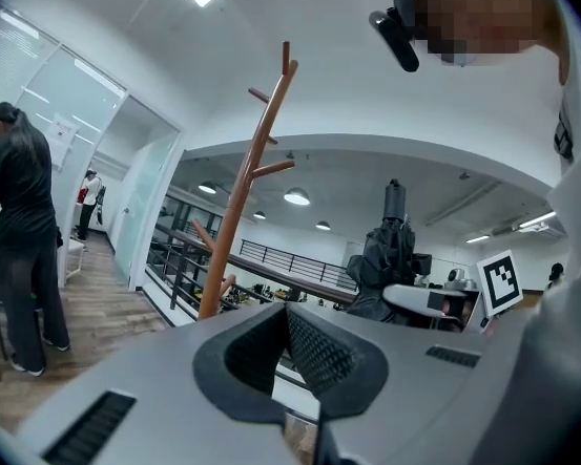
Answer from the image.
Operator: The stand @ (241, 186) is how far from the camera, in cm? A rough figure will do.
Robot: 31
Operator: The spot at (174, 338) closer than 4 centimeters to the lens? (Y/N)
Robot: N
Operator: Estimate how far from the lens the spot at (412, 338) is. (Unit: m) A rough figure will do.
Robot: 0.05
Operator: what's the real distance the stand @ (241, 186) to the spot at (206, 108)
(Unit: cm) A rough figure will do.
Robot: 280
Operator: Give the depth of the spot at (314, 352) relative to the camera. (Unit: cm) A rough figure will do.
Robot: 7
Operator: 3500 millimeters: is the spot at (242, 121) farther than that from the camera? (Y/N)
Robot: N
